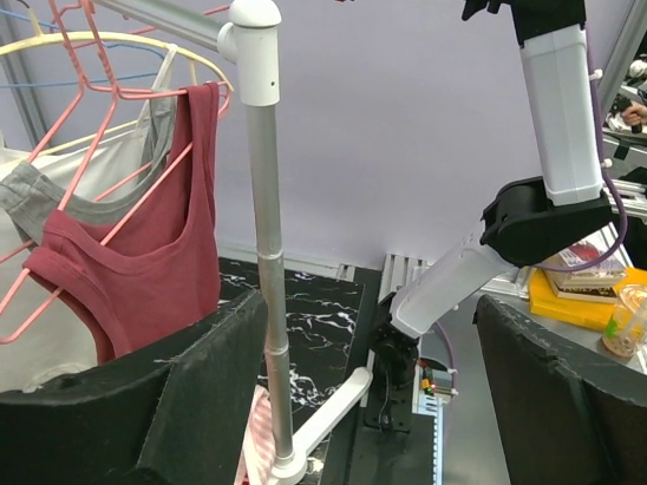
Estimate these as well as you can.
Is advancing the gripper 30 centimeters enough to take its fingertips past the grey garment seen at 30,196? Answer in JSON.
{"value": true}

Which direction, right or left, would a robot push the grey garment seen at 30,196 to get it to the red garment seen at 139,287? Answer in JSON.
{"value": "right"}

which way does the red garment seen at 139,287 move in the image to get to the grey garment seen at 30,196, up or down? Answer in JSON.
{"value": "up"}

